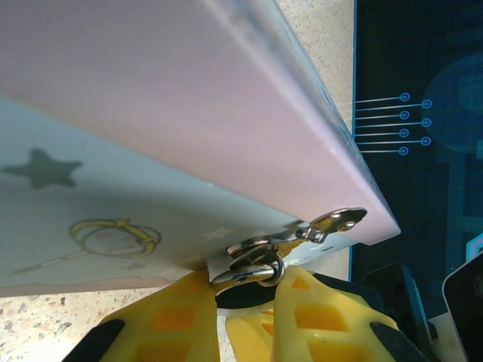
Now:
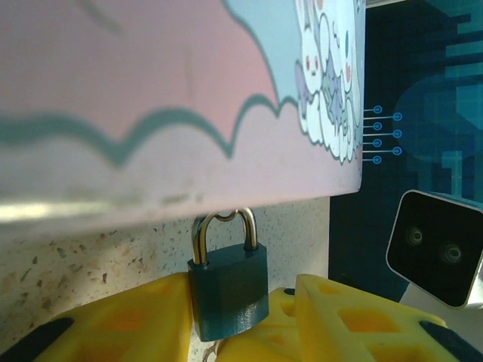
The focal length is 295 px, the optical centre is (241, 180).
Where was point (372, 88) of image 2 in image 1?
[399, 74]
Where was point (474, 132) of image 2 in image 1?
out of view
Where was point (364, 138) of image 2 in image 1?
[390, 128]
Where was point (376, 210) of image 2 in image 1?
[402, 204]
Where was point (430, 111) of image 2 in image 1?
[464, 96]
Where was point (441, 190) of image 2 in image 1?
[475, 182]
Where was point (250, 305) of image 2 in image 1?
moved
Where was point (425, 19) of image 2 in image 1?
out of view
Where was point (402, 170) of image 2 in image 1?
[431, 162]
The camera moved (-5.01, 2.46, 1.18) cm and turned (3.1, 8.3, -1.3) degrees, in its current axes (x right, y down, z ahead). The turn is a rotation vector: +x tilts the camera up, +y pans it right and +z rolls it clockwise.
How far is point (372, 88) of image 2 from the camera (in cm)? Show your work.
Same point in image 1: (399, 74)
Lens distortion: small
Corrected for the turn = (399, 74) rotated by (-3.1, -8.3, 1.3) degrees = (347, 101)
Shift in x = 347 - 372 = -25 px
Pixels from centre = 347 - 241 = 106 px
Depth = (focal length × move right - pixels from centre × move ahead) / shift = (295 × (-5.01) - 106 × 1.18) / (-25) = (-1477.95 - 125.08) / (-25) = -1603.03 / (-25) = 64.1 cm
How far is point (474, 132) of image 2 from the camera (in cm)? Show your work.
Same point in image 1: out of view, so can't triangulate
Estimated depth ≈ 56.9 cm
